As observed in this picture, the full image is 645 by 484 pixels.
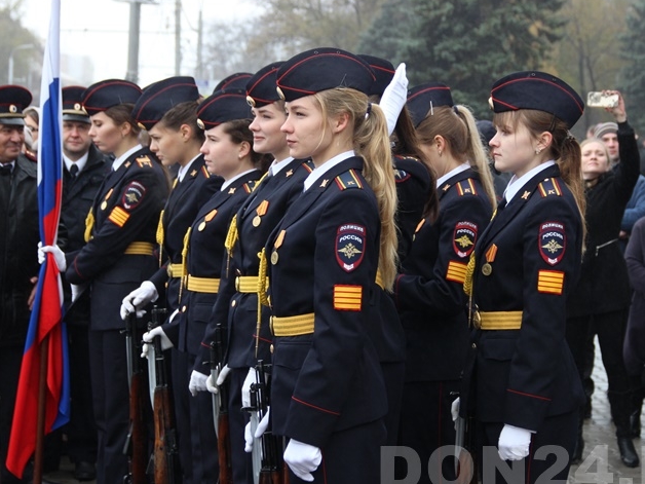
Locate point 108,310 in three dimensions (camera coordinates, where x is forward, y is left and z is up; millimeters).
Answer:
(6653, 1204, -387)

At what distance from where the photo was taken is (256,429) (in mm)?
4425

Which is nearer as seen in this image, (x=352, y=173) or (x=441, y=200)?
(x=352, y=173)

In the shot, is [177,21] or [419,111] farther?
[177,21]

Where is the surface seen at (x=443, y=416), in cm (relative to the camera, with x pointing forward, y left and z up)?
(555, -57, -82)

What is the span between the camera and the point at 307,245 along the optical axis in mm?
4161

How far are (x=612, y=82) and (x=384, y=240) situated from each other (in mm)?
44513

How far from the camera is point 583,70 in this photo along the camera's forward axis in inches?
1858

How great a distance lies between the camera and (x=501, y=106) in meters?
4.73

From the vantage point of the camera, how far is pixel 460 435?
15.8ft

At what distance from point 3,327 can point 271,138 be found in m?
2.99

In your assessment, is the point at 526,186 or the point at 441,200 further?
the point at 441,200

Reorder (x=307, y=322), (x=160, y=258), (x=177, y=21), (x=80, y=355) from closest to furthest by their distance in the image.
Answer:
(x=307, y=322) → (x=160, y=258) → (x=80, y=355) → (x=177, y=21)

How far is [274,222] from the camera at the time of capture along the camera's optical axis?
4.78m

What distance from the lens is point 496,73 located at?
2742 cm

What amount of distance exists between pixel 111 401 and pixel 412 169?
231 centimetres

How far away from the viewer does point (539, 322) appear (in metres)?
4.35

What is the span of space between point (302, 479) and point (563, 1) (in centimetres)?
2759

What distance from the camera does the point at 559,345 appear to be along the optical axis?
173 inches

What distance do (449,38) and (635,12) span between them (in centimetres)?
1668

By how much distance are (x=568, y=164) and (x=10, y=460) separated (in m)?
3.65

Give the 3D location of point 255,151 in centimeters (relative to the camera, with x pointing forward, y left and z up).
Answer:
(559, 32, 43)

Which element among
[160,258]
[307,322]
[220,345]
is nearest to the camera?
[307,322]
